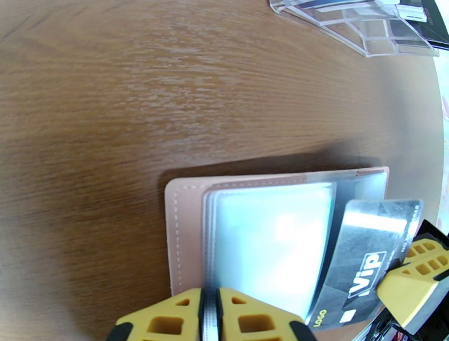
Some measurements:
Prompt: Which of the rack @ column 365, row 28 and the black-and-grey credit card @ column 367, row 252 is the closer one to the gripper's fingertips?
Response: the black-and-grey credit card

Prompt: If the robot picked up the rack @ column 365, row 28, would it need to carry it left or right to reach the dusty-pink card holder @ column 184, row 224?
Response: left

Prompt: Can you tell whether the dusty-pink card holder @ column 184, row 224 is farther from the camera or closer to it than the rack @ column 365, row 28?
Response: closer

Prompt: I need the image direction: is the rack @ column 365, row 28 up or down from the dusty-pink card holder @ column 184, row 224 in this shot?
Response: up

